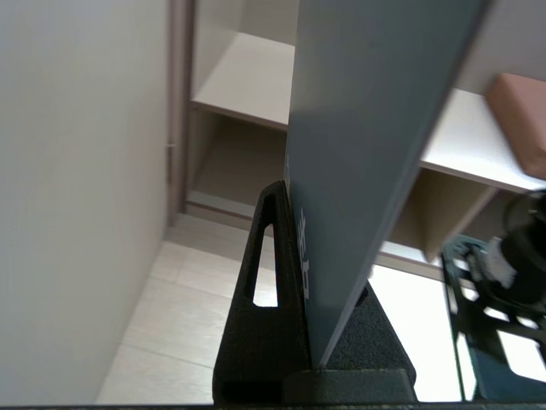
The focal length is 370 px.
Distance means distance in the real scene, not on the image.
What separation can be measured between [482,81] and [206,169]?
3.012ft

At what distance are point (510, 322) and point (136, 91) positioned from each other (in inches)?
24.88

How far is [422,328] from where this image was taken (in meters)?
1.07

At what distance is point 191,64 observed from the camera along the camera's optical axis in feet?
2.57

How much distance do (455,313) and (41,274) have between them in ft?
1.68

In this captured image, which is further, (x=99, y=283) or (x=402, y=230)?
(x=402, y=230)

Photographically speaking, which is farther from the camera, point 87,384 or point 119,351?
point 119,351

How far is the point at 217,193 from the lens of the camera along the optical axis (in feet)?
3.67

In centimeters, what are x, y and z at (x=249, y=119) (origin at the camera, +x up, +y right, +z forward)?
(20.1, -5.7, 88.0)

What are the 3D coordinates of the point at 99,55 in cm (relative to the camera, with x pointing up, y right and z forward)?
(18.8, -21.8, 45.5)

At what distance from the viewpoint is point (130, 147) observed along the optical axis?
629 millimetres

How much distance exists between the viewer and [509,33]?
109.0cm

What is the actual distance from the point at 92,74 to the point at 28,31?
0.13m

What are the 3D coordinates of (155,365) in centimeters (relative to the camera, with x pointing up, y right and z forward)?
(-36.6, -26.9, 82.2)

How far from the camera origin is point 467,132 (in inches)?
41.47

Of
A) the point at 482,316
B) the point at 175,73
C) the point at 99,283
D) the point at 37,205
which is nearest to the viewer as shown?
the point at 37,205

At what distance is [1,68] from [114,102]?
229mm

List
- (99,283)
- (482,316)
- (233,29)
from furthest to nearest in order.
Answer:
(233,29) → (99,283) → (482,316)

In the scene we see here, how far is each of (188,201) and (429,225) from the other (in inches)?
30.27

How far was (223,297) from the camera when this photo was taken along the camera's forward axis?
3.185ft

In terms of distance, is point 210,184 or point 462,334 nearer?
point 462,334

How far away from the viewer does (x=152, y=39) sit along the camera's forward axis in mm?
616

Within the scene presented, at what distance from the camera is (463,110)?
1.13 meters
